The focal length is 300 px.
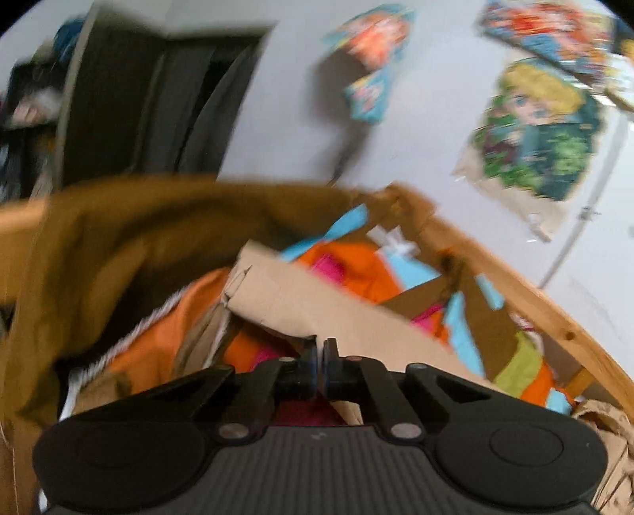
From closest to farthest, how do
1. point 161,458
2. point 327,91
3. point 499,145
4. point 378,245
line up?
point 161,458
point 378,245
point 499,145
point 327,91

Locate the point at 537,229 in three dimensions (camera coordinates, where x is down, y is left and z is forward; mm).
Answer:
(-94, -450, 484)

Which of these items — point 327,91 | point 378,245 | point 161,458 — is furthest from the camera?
point 327,91

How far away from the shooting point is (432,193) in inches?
23.63

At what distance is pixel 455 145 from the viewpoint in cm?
54.5

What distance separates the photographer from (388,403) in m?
0.07

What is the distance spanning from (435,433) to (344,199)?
306 millimetres

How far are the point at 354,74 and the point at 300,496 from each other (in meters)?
0.81

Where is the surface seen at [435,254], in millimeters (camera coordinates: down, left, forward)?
(-28, -159, 382)

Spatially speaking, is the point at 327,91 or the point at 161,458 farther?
the point at 327,91

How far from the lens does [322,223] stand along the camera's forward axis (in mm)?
306

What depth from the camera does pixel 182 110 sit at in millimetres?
1018

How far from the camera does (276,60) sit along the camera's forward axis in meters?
0.74

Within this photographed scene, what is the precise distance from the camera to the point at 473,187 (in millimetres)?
546

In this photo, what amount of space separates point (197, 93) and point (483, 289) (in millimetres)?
1225

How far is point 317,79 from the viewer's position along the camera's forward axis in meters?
0.69

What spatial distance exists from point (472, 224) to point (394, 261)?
0.35 metres

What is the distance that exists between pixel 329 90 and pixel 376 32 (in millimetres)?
248

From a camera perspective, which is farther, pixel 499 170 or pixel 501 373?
pixel 499 170

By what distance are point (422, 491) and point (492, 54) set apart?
2.486ft

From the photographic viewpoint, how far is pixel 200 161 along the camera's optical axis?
1.06 meters

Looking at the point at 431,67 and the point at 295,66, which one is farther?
the point at 295,66

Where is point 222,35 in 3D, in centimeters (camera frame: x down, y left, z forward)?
(-90.0, 36.6, 79.0)
